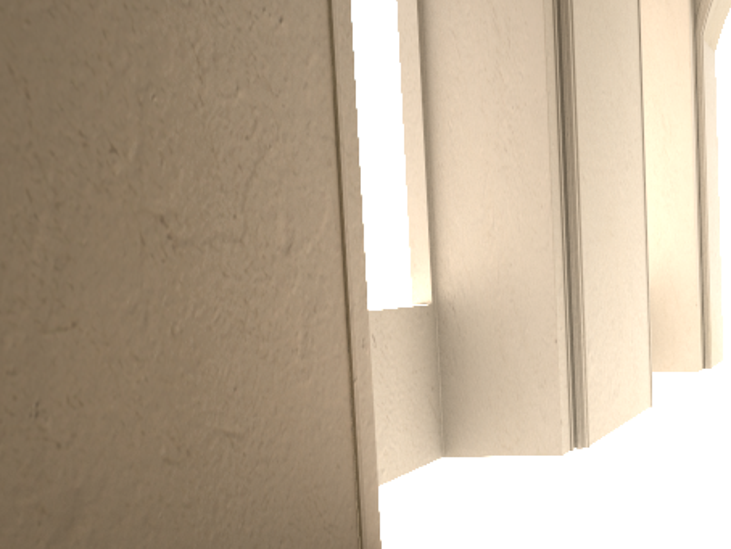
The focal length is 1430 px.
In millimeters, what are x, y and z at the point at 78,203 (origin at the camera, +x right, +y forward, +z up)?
(-806, 4229, 192)

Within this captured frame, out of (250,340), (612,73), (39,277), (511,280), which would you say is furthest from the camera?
(612,73)

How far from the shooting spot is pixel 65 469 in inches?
160

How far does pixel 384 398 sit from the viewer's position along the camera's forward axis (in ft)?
30.9

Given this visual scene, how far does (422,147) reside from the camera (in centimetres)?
1048

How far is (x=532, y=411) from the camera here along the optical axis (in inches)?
405

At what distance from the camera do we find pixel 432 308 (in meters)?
10.5

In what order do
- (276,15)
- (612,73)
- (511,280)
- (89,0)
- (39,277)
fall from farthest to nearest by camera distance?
(612,73), (511,280), (276,15), (89,0), (39,277)

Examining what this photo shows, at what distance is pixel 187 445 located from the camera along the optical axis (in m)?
4.74

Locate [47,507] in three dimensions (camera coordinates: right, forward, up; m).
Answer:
(-0.86, 3.97, -0.64)

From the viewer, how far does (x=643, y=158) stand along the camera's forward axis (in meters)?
13.5

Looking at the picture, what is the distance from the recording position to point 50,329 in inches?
160

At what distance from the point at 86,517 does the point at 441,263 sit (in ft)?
21.5

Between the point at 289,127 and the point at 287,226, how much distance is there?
38 centimetres

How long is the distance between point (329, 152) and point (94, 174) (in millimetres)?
1850

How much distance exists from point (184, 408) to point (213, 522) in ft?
1.41

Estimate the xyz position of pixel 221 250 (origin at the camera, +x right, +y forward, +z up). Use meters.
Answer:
(-0.49, 5.06, 0.08)

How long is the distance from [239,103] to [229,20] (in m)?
0.29

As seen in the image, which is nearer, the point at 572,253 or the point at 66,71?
the point at 66,71

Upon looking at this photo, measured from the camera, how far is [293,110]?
572cm

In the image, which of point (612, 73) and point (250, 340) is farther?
point (612, 73)

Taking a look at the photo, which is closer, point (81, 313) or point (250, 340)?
point (81, 313)

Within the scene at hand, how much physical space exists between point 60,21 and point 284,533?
2.11m
